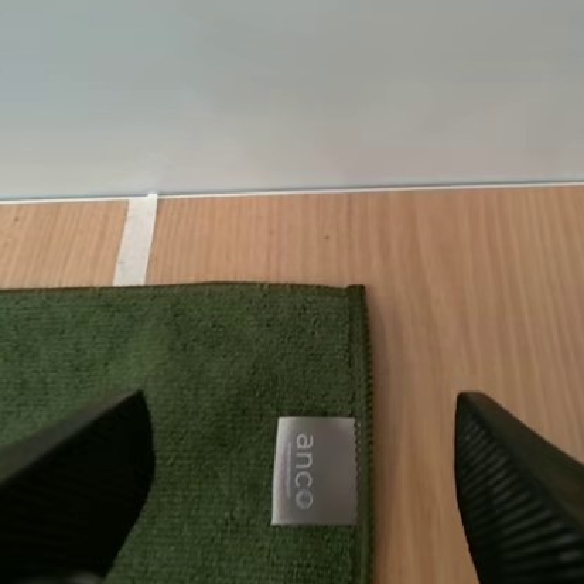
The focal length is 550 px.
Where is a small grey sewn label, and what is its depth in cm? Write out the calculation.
Location: (317, 468)
Opposite edges: (314, 416), (314, 525)
Size in the image = 525 - 416 = 109 px
Actual size: about 3.2 cm
Depth = focal length * actual size / size in the image = 550 * 3.2 / 109 = 16.1 cm
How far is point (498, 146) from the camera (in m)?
0.18
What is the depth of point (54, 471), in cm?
8.2
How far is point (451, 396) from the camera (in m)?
0.18
